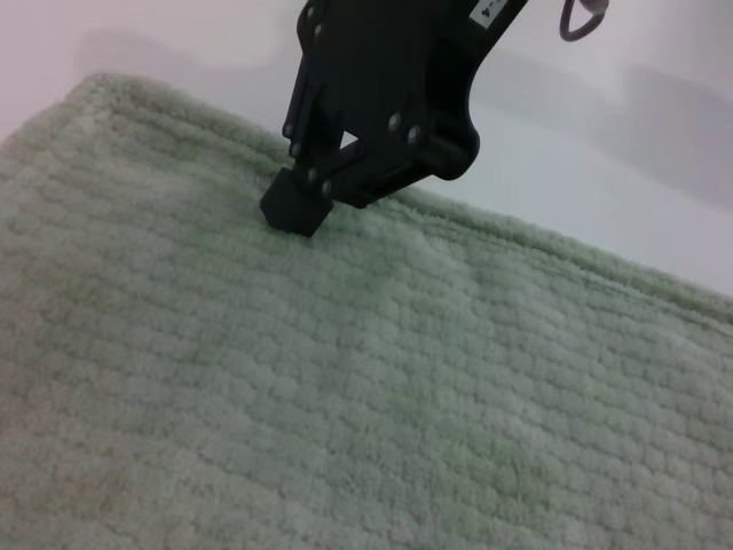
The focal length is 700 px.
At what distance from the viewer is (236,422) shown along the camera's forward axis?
0.21 metres

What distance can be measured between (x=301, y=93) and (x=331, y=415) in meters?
0.11

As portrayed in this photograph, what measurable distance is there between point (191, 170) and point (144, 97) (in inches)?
1.66

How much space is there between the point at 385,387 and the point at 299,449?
37 mm

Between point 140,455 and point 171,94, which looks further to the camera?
point 171,94

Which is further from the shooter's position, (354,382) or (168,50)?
(168,50)

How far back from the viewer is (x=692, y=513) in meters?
0.22

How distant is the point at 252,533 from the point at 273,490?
1.3cm

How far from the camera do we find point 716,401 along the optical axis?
0.822 feet

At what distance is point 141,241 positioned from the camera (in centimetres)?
24.4

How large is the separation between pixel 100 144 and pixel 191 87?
64mm

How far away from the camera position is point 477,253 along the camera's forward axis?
0.902ft

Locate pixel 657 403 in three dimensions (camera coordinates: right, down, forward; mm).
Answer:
(104, 44, 245)

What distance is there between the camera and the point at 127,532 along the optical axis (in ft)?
0.59

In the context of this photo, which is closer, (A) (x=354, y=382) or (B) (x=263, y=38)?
(A) (x=354, y=382)

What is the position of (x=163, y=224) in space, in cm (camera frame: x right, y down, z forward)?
(-7.0, -1.9, 25.1)

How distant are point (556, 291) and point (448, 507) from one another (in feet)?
0.34

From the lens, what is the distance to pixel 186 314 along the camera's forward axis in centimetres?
22.8

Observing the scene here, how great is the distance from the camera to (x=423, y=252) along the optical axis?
270 millimetres

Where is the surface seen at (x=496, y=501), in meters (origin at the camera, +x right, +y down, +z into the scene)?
(0.041, 0.067, 0.211)

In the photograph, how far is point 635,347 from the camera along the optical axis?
0.26 meters
